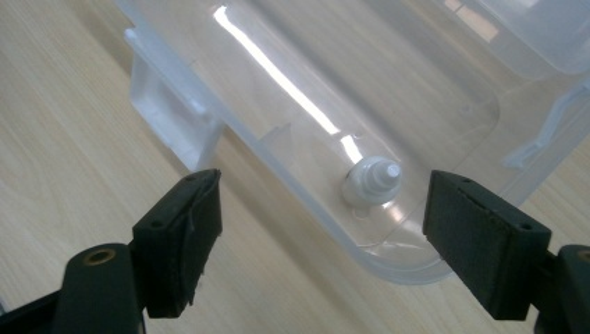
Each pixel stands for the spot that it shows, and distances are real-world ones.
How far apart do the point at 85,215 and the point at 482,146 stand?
1.047ft

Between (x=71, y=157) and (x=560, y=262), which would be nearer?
(x=560, y=262)

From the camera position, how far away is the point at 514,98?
0.247 m

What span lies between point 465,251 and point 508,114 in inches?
8.59

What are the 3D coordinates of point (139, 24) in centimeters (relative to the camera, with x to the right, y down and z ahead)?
(-8.0, -7.4, 15.6)

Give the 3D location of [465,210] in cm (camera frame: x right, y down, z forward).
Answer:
(4.6, 1.2, 8.1)

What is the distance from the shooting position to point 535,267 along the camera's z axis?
0.218ft

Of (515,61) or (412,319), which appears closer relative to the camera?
(412,319)

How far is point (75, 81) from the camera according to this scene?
0.257 meters

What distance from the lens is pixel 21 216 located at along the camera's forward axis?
0.237m

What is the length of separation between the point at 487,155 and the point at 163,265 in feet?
0.834

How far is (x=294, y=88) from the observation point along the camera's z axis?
0.251 metres

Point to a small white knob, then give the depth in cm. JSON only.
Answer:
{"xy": [375, 180], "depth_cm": 16.5}

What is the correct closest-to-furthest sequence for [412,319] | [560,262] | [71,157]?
[560,262] < [412,319] < [71,157]

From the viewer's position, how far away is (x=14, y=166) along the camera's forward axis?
245 mm

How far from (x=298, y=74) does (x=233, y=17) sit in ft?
0.257

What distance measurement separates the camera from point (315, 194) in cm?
23.6

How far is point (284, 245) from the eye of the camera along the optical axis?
0.230m
